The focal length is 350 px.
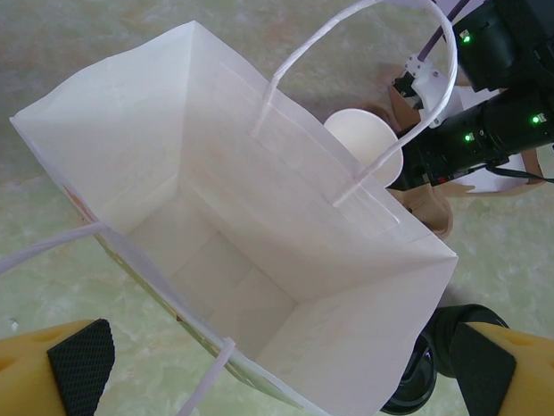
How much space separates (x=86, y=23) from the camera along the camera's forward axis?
1.584ft

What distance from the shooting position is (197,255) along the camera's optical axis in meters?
0.42

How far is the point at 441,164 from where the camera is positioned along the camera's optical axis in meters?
0.36

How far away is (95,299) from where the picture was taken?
0.38 m

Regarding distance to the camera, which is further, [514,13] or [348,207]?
[514,13]

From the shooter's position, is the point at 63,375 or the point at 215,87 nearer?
the point at 63,375

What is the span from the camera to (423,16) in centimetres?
68.9

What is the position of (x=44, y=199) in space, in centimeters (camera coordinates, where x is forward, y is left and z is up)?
(39.6, 26.6, 1.0)

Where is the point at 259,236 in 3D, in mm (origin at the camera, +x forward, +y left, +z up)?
(370, 19, -30)

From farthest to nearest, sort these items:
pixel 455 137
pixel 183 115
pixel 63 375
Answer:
pixel 455 137, pixel 183 115, pixel 63 375

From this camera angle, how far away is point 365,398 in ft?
0.56

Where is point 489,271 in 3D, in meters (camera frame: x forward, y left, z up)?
(0.531, -0.324, -0.097)

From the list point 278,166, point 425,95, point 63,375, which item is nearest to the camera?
point 63,375

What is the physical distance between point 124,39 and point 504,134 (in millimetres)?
487

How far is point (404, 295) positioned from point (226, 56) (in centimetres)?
18.4

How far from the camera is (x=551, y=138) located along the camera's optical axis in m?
0.28

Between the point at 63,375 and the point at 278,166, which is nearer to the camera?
the point at 63,375

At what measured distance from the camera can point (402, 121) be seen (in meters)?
0.56

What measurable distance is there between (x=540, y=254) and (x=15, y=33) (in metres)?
0.84

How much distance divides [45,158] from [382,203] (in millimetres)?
177

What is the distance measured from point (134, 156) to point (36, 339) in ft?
0.72

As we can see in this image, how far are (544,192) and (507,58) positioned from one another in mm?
472

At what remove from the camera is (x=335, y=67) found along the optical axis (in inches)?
22.90
